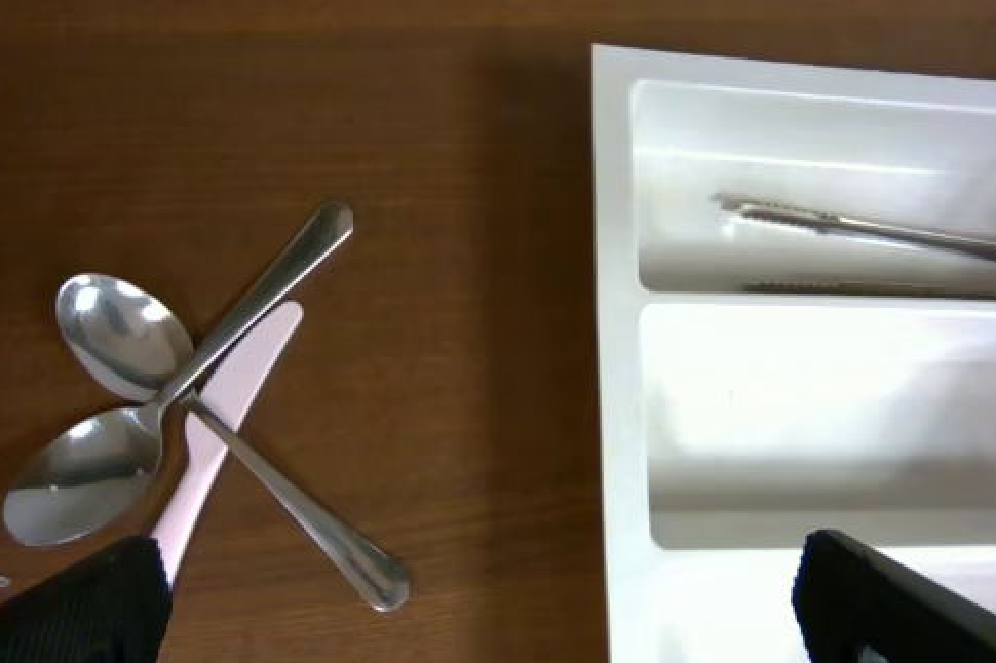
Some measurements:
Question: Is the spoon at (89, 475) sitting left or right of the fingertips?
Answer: Left

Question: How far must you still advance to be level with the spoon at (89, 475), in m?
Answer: 0.143 m

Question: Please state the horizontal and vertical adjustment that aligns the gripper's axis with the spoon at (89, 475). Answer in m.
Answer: Left by 0.160 m; down by 0.096 m

